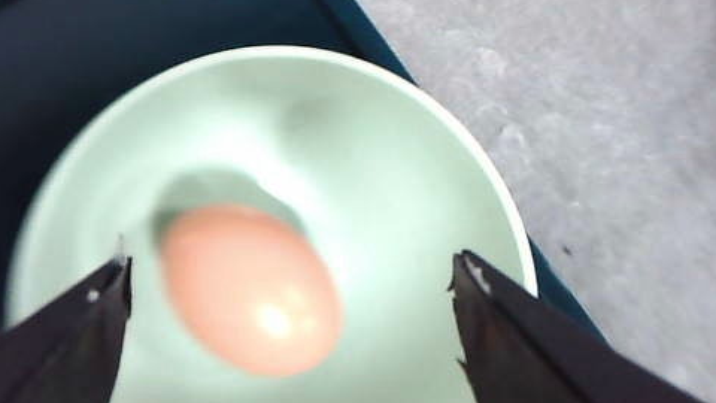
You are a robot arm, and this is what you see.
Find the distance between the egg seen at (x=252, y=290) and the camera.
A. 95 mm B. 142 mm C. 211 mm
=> C
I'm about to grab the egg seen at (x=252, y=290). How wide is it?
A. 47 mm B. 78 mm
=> A
